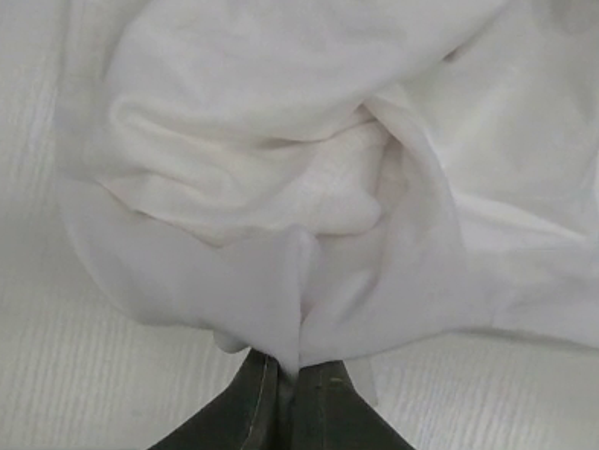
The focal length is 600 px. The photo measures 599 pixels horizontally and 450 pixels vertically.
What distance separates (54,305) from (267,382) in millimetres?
150

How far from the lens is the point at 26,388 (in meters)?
0.23

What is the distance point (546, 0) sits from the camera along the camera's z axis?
0.24 m

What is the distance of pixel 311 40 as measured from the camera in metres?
0.19

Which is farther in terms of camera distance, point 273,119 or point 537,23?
point 537,23

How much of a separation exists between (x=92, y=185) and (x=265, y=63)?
68 millimetres

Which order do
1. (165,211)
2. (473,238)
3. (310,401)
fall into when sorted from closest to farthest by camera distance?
(310,401) → (165,211) → (473,238)

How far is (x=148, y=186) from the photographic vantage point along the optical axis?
18.6 centimetres

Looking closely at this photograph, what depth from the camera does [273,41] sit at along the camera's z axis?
0.20 m

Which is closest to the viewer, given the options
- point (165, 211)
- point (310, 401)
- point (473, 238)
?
point (310, 401)

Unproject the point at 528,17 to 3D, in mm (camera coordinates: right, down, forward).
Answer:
(91, -82, 240)

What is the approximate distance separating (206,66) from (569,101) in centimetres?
14.5

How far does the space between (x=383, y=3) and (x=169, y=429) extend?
6.89 inches

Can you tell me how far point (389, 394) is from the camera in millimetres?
244

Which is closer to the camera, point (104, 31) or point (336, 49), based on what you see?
point (336, 49)

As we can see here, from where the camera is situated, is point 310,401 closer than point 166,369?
Yes

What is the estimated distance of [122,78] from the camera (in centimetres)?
18.8

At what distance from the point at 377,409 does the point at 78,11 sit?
19.1 cm

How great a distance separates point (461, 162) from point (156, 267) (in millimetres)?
127

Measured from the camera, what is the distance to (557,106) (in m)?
0.24

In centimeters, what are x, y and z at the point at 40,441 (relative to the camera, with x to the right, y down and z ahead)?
(-10.1, 8.4, 22.9)

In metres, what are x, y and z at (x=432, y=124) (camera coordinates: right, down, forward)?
(0.052, -0.039, 0.235)

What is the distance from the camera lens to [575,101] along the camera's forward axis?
0.24 metres
